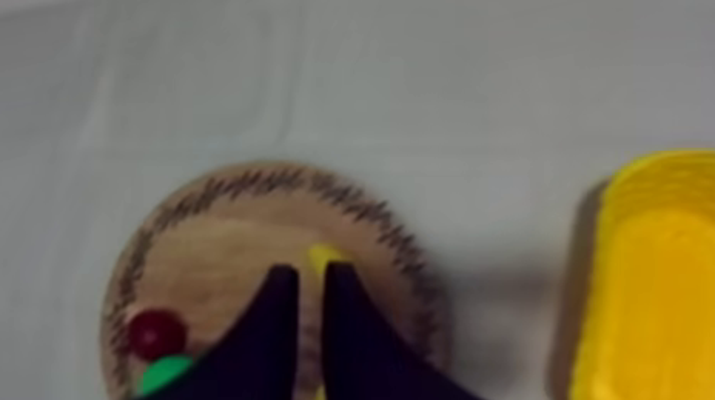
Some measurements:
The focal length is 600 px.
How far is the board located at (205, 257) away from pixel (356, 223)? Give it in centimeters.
13.8 centimeters

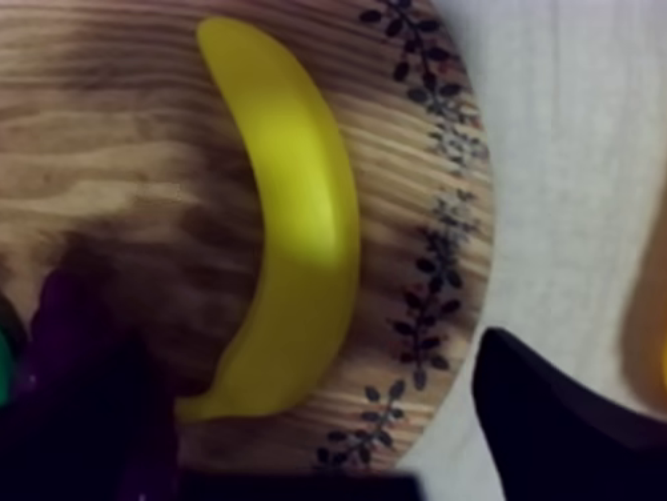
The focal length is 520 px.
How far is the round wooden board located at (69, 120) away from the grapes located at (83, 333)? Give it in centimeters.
8.1 centimeters

